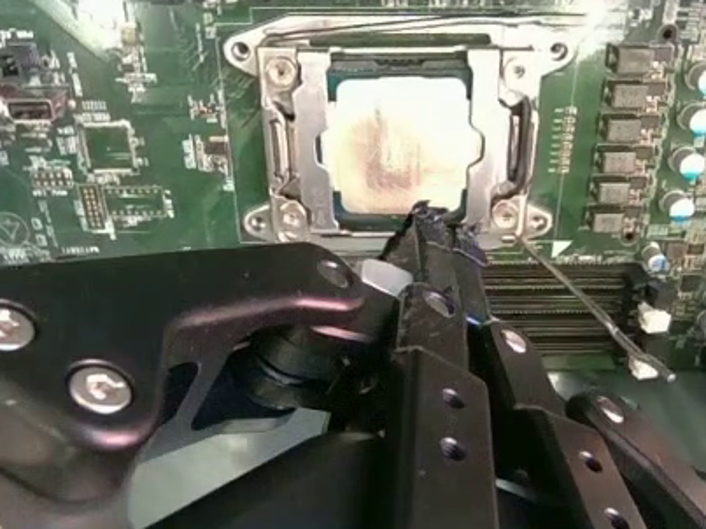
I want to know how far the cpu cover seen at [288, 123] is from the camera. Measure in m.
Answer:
Roughly 0.213 m.
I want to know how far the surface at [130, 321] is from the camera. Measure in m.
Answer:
Roughly 0.081 m.
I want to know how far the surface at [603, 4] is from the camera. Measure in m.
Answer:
Roughly 0.198 m.
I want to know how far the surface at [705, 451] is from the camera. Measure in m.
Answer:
Roughly 0.224 m.
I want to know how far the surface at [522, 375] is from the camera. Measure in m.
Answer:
Roughly 0.114 m.
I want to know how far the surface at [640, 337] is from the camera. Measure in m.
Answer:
Roughly 0.236 m.
